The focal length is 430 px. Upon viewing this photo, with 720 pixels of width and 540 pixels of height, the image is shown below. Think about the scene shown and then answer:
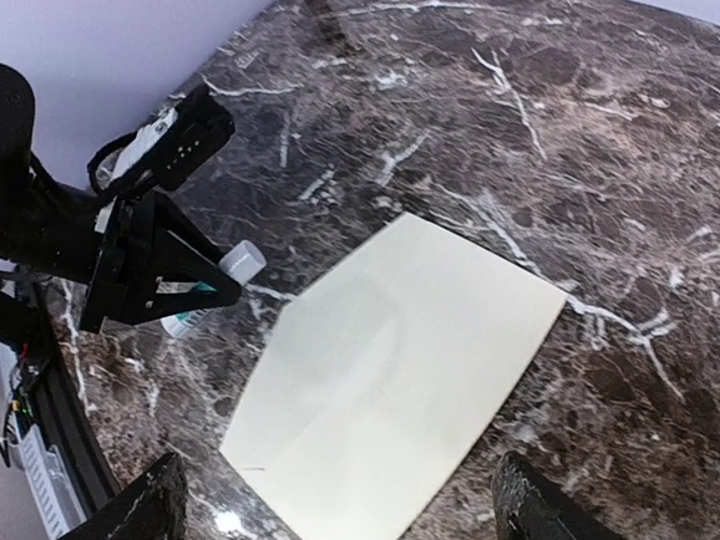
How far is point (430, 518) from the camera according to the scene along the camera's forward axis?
21.4 centimetres

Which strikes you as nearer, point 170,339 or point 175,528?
point 175,528

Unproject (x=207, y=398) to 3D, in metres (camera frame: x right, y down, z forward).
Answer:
(-0.117, 0.100, 0.306)

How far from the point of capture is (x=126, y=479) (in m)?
0.29

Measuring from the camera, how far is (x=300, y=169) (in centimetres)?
39.0

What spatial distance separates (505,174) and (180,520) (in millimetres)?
299

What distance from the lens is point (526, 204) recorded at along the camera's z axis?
287 millimetres

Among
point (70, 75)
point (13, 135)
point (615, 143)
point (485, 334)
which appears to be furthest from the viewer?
point (70, 75)

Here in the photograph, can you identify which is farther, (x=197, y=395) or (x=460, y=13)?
(x=460, y=13)

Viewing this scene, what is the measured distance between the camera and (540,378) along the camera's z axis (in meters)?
0.23

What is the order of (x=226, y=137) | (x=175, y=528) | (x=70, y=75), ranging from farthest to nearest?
(x=70, y=75)
(x=226, y=137)
(x=175, y=528)

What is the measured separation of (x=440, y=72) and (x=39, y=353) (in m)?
0.56

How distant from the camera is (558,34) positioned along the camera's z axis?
0.36 m

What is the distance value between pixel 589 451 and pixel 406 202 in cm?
21.9

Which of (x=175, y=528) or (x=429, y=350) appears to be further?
(x=429, y=350)

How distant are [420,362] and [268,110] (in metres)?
0.35

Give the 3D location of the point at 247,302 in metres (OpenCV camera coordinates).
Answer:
(-0.091, 0.027, 0.337)

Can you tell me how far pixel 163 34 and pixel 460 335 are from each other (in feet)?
2.24

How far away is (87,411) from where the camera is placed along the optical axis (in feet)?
1.14

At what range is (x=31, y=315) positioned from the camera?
0.44 meters

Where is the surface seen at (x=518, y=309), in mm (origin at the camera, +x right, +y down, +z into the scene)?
(99, 24, 253)

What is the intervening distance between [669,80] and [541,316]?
0.26 metres

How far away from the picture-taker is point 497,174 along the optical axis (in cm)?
30.8
